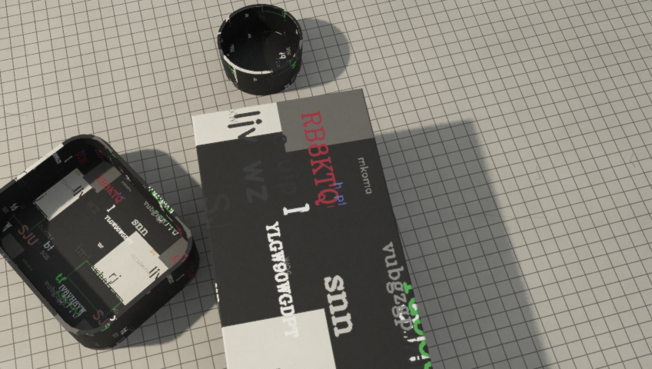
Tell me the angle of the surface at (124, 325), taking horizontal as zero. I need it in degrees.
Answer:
90
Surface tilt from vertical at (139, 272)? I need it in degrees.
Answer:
90
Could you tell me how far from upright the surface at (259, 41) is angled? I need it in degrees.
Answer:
90
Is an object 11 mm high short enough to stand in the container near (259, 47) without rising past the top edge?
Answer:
yes
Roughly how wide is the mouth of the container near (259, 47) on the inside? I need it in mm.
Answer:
46
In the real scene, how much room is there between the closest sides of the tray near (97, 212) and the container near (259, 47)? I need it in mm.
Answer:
82
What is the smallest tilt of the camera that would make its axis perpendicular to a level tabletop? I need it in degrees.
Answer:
26
